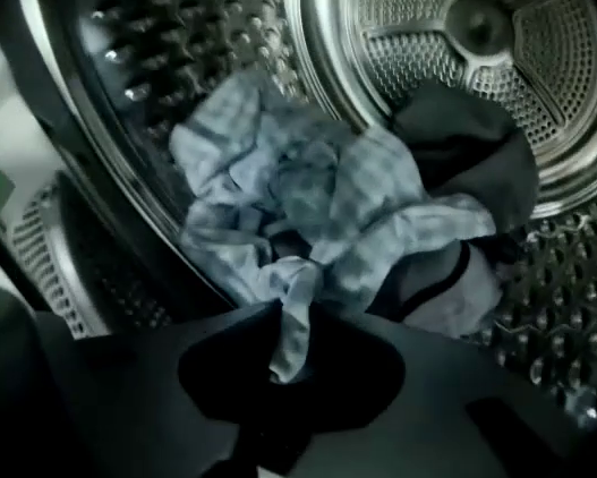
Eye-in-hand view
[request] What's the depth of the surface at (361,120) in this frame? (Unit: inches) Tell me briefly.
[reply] The surface at (361,120) is at a depth of 10.0 inches.
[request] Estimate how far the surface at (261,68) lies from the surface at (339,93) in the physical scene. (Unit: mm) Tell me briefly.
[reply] The surface at (339,93) and the surface at (261,68) sit about 147 millimeters from each other.
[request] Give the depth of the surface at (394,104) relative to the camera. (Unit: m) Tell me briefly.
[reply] From where the picture was taken, the surface at (394,104) is about 0.215 meters away.
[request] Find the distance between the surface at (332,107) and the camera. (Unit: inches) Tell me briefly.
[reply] The distance between the lens and the surface at (332,107) is 10.0 inches.
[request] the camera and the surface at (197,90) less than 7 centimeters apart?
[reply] No
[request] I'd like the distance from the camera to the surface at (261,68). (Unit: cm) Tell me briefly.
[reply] The distance between the lens and the surface at (261,68) is 21.1 centimeters.
